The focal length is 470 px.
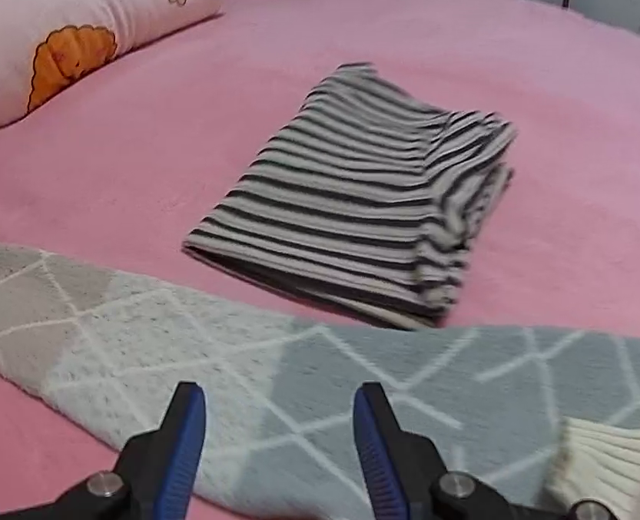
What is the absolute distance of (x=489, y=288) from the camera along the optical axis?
356 mm

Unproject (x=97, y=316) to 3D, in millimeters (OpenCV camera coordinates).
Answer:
(-165, 42, 321)

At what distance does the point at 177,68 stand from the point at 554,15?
100.9cm

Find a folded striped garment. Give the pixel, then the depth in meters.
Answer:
(369,210), 0.376 meters

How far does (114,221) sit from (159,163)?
0.327 ft

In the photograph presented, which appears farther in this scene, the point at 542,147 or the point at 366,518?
the point at 542,147

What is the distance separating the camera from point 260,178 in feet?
1.36

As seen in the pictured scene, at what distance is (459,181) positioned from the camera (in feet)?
1.22

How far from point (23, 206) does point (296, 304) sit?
0.32 m

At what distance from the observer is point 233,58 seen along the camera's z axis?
706 millimetres

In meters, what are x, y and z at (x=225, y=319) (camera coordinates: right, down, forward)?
(-0.066, 0.042, 0.326)

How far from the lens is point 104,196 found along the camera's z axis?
43.9 cm

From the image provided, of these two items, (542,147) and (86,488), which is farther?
(542,147)

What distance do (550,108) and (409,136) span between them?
1.005 ft

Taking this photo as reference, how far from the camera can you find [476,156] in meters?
0.39

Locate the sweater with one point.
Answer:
[353,379]

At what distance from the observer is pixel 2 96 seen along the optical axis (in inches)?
20.94

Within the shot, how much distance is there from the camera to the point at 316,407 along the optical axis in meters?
0.28

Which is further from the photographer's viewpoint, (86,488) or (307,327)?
(307,327)
